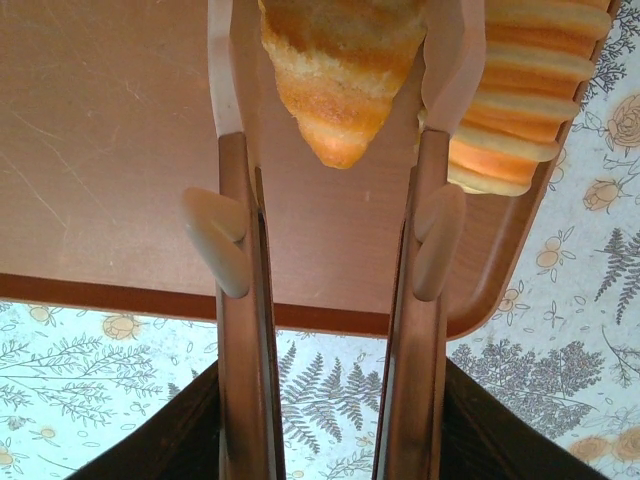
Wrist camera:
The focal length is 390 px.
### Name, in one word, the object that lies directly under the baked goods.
Tray

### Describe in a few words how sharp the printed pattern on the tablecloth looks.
Fairly sharp and clear

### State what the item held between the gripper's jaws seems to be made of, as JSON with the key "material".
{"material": "baked dough"}

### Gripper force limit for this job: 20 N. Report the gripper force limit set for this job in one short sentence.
The gripper force limit is 20 N.

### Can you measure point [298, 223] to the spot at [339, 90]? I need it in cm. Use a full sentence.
The Euclidean distance from point [298, 223] to the spot at [339, 90] measures 8.3 centimetres.

